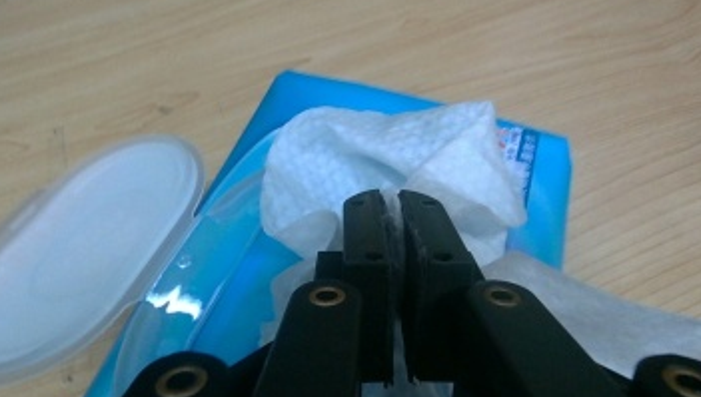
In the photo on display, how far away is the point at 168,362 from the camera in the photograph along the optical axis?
0.059m

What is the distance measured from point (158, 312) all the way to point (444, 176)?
3.20 inches

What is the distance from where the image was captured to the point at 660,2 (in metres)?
0.288

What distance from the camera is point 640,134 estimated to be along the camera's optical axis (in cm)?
22.7

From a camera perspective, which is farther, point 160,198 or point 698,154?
point 698,154

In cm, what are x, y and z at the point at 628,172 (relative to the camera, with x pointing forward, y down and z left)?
(21.4, -1.3, -13.7)

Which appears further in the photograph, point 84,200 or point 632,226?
point 632,226

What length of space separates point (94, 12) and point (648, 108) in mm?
370

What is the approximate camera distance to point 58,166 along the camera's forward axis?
238mm

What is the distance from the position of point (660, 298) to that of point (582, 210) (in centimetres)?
4.8

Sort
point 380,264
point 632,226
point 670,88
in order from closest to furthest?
point 380,264, point 632,226, point 670,88

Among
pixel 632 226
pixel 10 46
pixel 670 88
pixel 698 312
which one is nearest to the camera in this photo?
pixel 698 312

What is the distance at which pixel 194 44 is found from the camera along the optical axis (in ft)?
0.956

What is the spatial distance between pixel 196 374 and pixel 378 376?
0.111ft

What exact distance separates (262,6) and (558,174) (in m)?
0.250

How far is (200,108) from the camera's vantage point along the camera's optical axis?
0.843 feet

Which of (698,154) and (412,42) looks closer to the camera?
(698,154)

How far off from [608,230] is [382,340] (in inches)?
6.41

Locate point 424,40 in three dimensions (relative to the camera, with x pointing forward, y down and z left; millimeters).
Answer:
(280, -100, -47)

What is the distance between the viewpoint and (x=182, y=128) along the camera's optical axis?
24.9cm

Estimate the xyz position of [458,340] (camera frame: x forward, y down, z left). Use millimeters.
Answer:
(76, 25, -19)

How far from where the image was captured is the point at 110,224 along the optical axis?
0.142 meters

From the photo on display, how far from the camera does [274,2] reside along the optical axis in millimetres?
313
